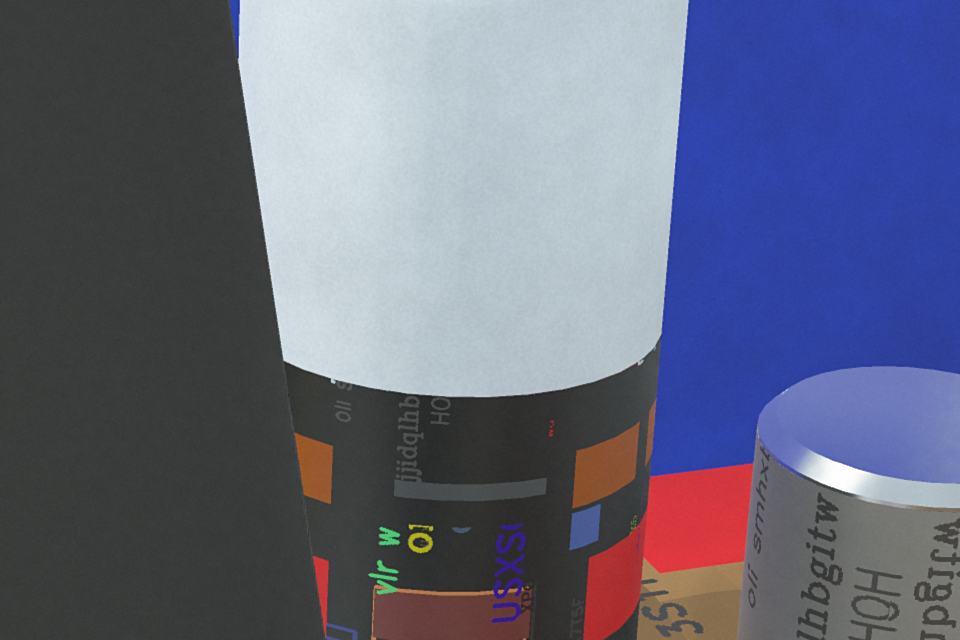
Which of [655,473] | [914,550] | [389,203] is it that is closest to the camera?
[389,203]

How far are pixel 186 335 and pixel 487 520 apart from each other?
28.2 cm

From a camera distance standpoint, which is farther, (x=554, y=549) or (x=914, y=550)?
(x=914, y=550)

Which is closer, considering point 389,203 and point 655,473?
point 389,203

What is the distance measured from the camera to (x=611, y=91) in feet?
1.807

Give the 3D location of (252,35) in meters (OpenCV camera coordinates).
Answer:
(-0.044, -0.054, 0.564)

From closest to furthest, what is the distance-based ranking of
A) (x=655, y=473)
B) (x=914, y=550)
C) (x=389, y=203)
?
(x=389, y=203) → (x=914, y=550) → (x=655, y=473)

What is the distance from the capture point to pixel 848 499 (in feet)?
2.129

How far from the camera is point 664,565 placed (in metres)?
0.847

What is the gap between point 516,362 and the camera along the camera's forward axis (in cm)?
56.2

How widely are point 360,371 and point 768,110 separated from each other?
1.905 ft

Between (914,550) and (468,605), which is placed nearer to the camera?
(468,605)

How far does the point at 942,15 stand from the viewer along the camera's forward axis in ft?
3.812

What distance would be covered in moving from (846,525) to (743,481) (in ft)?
0.829

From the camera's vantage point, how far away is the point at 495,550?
0.577 m

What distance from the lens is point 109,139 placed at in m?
0.281

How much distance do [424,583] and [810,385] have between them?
150 millimetres

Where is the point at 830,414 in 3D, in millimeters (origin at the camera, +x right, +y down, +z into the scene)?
(81, 22, 678)

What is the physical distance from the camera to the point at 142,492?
0.297 m

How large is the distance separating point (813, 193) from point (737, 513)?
296 millimetres

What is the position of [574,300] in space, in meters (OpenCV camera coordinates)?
(0.018, -0.004, 0.563)

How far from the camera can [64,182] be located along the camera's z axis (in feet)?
0.914

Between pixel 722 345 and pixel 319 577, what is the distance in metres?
0.582
